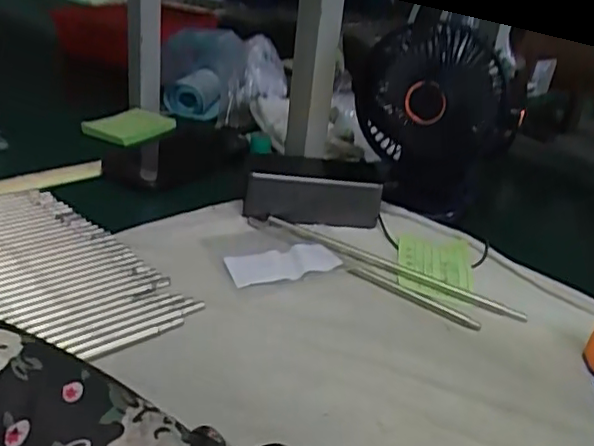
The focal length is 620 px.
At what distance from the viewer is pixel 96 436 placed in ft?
0.685

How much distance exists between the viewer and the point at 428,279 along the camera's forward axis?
0.525 metres

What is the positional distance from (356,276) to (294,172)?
0.405 feet

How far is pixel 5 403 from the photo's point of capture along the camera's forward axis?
0.659 feet

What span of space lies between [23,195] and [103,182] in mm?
81

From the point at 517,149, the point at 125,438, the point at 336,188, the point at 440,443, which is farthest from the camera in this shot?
the point at 517,149

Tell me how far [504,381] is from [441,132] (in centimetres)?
27.7

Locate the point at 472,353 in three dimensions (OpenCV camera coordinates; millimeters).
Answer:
(127, 94, 449)

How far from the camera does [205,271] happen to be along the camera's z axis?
0.482m

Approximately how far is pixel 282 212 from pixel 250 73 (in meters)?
0.311

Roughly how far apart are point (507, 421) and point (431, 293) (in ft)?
0.446

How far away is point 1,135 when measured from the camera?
0.667 meters

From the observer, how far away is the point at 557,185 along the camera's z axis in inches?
35.83

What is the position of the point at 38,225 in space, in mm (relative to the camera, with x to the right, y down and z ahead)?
(-221, 2, 532)

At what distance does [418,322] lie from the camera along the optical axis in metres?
0.463

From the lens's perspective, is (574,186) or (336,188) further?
(574,186)

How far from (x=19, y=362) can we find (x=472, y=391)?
0.296 m

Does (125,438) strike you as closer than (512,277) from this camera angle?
Yes

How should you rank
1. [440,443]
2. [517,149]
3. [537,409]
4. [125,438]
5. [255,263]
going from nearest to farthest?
[125,438]
[440,443]
[537,409]
[255,263]
[517,149]

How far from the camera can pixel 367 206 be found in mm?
593

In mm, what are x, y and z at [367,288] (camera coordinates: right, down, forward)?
(57, 53, 500)

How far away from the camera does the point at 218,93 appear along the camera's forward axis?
0.882 meters

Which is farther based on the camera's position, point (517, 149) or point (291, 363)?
point (517, 149)
